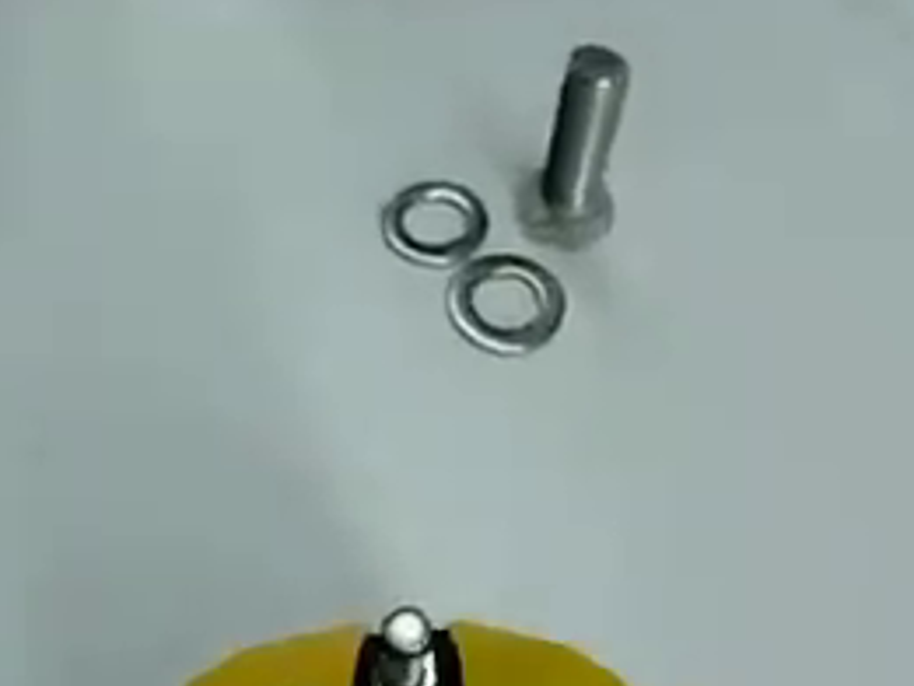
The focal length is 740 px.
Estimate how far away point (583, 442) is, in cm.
20.4
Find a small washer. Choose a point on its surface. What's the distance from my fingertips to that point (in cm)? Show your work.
Where the fingertips would meet: at (437, 601), depth ≈ 12.8 cm
Small washer: at (453, 197), depth ≈ 25.8 cm
Forward = object depth − fingertip depth = 25.8 − 12.8 = 13.0 cm
Right of the fingertips ≈ 1.6 cm
Down from the fingertips ≈ -9.1 cm
Distance = √(forward² + right² + down²) = √(13.0² + 1.6² + (-9.1)²) = 15.9 cm
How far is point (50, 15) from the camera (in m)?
0.347
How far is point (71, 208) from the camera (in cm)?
26.4
